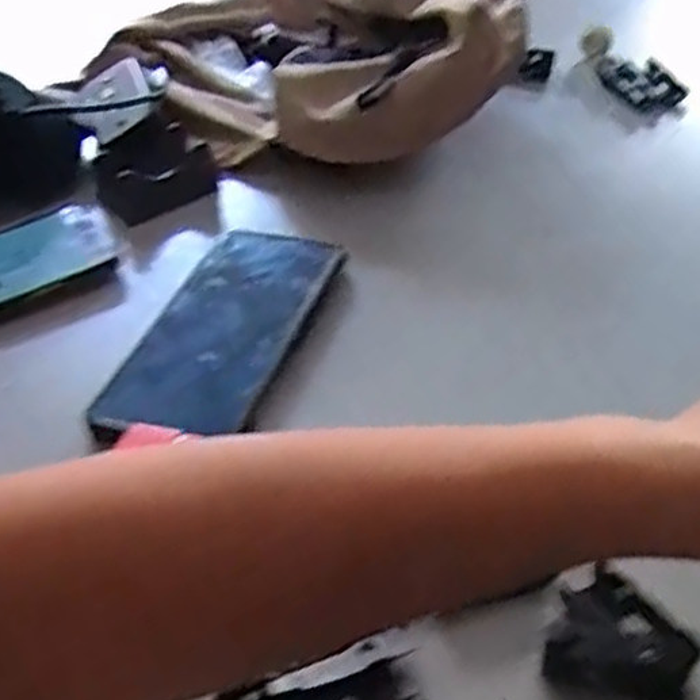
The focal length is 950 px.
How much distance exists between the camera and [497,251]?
1.928ft

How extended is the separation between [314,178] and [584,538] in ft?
1.32

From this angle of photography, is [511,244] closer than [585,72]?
Yes

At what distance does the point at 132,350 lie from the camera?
0.50m

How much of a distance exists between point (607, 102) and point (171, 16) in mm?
370

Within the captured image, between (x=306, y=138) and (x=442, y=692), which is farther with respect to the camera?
(x=306, y=138)

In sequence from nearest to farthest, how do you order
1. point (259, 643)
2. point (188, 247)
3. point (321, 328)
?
point (259, 643), point (321, 328), point (188, 247)

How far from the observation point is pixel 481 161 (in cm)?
61.4

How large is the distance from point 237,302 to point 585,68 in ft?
1.23

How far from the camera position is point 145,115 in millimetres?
634

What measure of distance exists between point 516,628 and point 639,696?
0.05 m

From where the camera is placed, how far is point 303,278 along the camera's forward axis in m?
0.53

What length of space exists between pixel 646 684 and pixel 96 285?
0.36 m

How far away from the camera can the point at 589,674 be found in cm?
34.6

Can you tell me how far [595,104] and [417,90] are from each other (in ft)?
0.59

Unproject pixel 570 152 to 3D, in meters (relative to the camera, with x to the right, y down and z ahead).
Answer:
(0.151, -0.135, 0.640)

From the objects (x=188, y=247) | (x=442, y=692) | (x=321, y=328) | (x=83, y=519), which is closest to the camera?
(x=83, y=519)

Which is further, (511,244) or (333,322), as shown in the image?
(511,244)

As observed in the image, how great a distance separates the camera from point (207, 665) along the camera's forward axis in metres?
0.25

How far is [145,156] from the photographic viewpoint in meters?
0.61

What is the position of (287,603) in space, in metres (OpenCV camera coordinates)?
(-0.016, 0.065, 0.247)

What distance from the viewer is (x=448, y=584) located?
0.854ft

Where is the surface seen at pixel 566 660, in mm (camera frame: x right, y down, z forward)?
(77, 110, 345)
